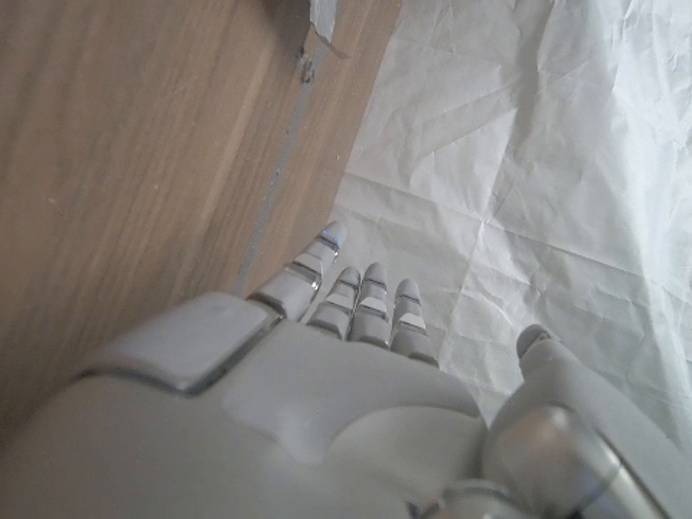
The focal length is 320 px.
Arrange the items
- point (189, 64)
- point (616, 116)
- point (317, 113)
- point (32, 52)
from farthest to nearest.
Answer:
point (616, 116)
point (317, 113)
point (189, 64)
point (32, 52)

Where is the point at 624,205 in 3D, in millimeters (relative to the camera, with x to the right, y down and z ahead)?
(432, -78, 438)

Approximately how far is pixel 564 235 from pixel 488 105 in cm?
23.2

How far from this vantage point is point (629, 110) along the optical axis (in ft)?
1.470

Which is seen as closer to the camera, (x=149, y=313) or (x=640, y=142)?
(x=149, y=313)

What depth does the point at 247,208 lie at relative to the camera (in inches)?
10.15

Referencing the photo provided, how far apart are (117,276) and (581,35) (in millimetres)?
646

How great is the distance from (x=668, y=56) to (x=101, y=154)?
76.9 centimetres

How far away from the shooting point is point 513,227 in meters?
0.491

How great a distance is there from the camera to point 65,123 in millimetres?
119

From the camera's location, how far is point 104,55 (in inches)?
4.88

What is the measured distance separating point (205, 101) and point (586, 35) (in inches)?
22.85

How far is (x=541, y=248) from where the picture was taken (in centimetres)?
47.9

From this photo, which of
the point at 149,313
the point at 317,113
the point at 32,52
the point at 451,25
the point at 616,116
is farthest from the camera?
the point at 451,25

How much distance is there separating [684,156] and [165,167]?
0.740 metres

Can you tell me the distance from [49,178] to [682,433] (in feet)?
2.527

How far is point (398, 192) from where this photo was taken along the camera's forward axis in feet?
1.727

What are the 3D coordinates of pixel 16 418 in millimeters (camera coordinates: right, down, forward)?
(-119, 55, 137)

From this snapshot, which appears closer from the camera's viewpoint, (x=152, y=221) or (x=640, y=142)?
(x=152, y=221)

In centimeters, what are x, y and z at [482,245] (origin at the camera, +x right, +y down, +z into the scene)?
(22.6, -2.1, 50.0)

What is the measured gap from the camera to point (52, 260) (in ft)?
0.426

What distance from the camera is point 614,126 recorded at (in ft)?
1.453

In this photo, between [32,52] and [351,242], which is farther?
[351,242]
